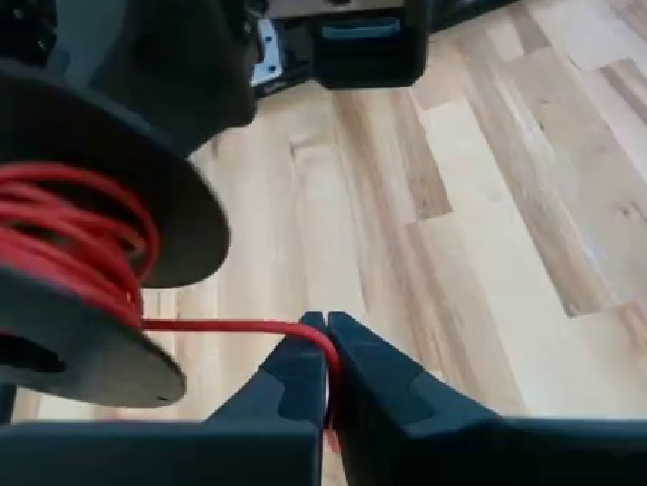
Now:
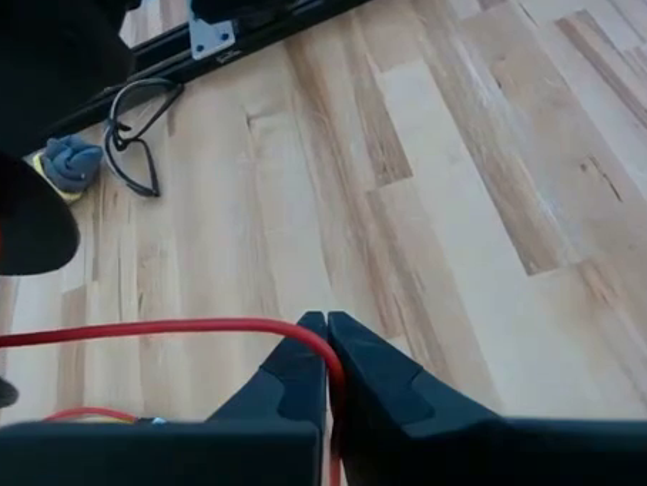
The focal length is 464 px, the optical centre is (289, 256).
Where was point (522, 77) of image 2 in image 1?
[564, 121]
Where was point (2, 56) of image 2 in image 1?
moved
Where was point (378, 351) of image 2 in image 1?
on the gripper
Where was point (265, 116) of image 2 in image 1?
[308, 146]
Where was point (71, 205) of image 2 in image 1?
hidden
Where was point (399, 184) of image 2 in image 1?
[439, 219]
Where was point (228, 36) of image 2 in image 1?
[275, 68]
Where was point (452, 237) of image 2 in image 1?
[491, 274]
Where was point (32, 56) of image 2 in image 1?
moved
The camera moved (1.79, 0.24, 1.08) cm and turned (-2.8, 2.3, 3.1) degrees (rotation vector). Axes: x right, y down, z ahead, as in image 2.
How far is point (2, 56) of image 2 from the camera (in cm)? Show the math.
In image 1: it moved, so can't triangulate
Depth ≈ 10.3 cm
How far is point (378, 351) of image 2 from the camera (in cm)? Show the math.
In image 1: it moves with the camera, so can't triangulate
Depth ≈ 8.2 cm
